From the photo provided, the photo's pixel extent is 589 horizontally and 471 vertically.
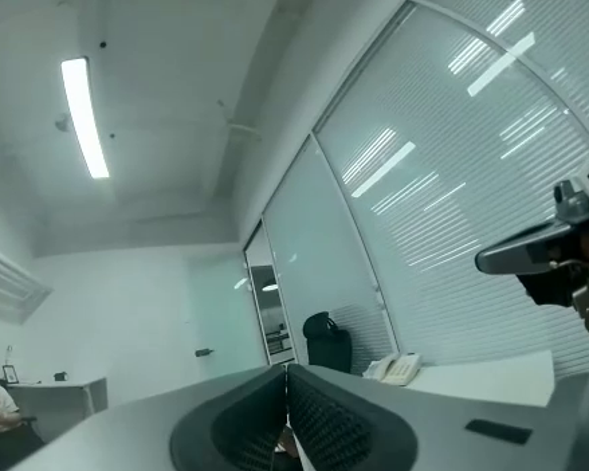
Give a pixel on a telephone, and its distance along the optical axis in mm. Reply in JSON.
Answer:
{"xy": [396, 367], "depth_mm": 729}

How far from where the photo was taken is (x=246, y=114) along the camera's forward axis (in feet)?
8.004

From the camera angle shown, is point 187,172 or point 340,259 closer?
point 340,259

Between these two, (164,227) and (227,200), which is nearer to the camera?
(164,227)

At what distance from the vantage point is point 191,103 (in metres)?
2.049

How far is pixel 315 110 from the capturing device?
1.503m

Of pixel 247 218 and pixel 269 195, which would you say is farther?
pixel 247 218

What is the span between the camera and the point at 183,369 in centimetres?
193.3

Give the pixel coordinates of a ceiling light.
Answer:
[85,117]

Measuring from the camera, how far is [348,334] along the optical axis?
39.85 inches

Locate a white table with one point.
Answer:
(490,375)

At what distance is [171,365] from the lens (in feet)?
6.211

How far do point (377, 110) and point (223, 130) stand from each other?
6.703ft

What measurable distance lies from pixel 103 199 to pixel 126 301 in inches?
62.06

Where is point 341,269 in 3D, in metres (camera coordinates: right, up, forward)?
(0.311, -0.216, 1.300)

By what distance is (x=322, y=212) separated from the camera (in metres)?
1.482

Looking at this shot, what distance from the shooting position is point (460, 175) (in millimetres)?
712

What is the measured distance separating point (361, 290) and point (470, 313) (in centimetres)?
60.3

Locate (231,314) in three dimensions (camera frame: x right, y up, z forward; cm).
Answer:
(-88.7, -109.1, 258.9)

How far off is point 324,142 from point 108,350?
318.2 cm

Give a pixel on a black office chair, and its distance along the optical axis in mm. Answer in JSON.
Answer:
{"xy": [328, 340], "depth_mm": 1147}
